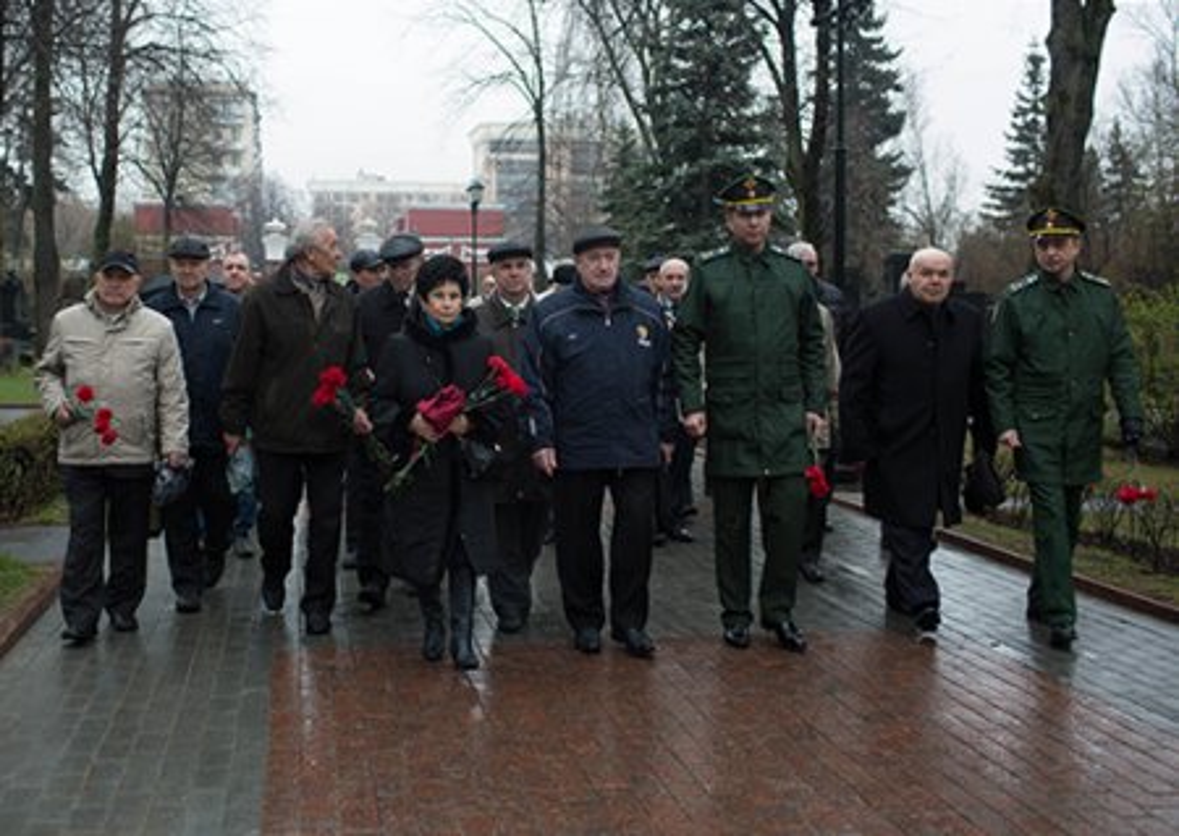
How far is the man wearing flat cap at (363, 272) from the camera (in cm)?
1024.2
